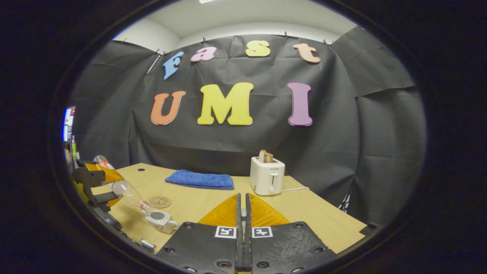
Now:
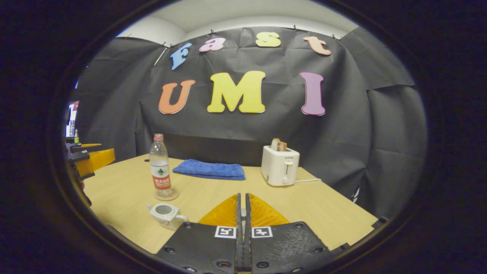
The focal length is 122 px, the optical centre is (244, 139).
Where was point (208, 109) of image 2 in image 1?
[198, 121]
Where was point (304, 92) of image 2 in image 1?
[292, 103]
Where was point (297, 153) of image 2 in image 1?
[283, 165]
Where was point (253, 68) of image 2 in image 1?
[242, 79]
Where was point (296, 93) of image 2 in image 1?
[283, 104]
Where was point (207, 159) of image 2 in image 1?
[198, 169]
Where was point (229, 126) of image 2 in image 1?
[218, 138]
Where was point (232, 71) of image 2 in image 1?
[221, 82]
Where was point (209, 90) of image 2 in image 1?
[199, 101]
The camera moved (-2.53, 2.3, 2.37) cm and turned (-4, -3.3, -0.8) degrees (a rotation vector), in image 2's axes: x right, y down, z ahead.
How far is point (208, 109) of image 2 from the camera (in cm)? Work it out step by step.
In image 1: (198, 121)
Lens distortion: too large to triangulate
Estimated depth ≈ 72.0 cm
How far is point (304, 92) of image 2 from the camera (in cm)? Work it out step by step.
In image 1: (292, 103)
Lens distortion: too large to triangulate
Estimated depth ≈ 57.6 cm
